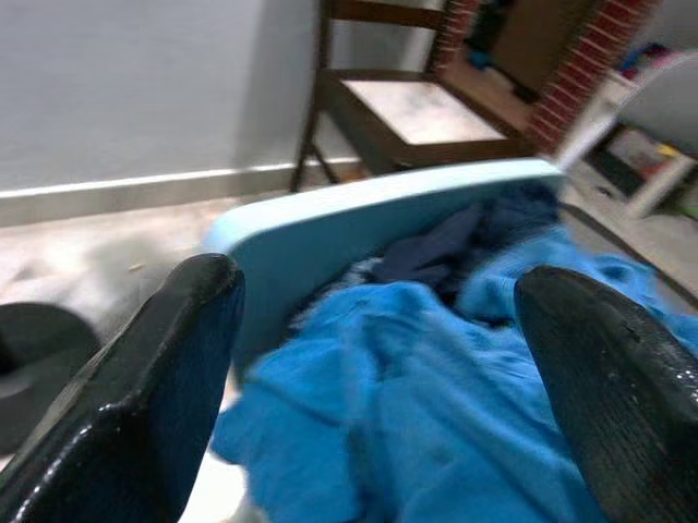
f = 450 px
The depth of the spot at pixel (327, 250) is 327 millimeters.
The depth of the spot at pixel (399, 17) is 1042 millimeters.
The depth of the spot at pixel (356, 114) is 872 millimeters.
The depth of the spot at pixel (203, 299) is 77 millimeters.
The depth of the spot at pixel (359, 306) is 245 millimeters.
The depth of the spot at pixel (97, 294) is 936 millimeters.
